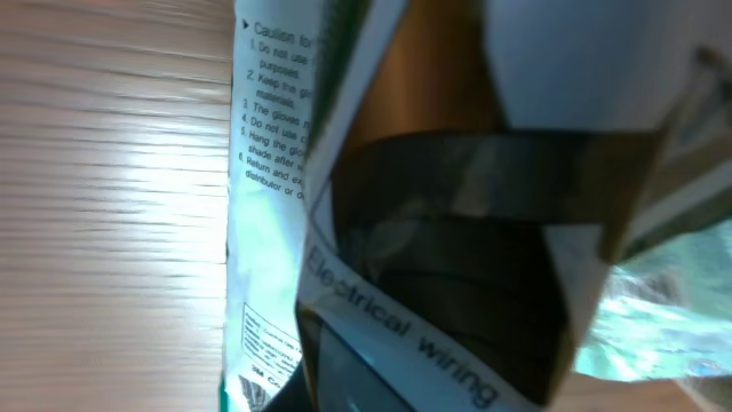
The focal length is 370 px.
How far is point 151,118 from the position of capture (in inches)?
4.04

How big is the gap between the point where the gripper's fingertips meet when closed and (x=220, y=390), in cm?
9.9

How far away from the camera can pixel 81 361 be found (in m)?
0.142

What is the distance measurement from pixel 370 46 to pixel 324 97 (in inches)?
0.64

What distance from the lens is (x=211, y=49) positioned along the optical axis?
0.317 feet

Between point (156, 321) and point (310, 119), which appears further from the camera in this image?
point (156, 321)

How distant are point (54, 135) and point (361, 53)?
0.287ft

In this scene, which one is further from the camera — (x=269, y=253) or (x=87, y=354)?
(x=87, y=354)

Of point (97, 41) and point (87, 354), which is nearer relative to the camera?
point (97, 41)

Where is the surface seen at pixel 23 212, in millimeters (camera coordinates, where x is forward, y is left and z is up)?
(110, 101, -2)

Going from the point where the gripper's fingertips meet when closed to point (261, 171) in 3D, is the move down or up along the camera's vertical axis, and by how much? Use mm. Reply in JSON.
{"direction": "up", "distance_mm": 44}

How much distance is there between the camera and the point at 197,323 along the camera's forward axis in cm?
14.2

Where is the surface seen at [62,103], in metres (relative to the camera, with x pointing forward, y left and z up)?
(0.097, 0.080, 0.027)

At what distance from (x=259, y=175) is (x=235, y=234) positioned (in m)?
0.022

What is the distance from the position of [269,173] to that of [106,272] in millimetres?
72

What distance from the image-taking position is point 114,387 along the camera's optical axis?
152 mm

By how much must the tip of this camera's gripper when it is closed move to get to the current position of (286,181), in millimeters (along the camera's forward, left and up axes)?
(7, 21, 41)

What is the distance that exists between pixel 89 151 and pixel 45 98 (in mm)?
16

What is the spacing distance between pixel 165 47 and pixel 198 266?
0.071 meters

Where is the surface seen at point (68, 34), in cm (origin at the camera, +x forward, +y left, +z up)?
(9.0, 7.2, 4.2)

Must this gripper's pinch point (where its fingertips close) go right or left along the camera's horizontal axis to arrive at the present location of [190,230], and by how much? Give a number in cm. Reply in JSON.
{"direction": "left", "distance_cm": 5.6}

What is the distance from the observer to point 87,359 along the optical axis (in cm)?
14.3

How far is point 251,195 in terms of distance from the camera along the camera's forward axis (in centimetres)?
10.6

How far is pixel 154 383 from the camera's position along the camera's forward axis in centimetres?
15.5

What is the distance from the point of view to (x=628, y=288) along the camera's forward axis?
138 mm
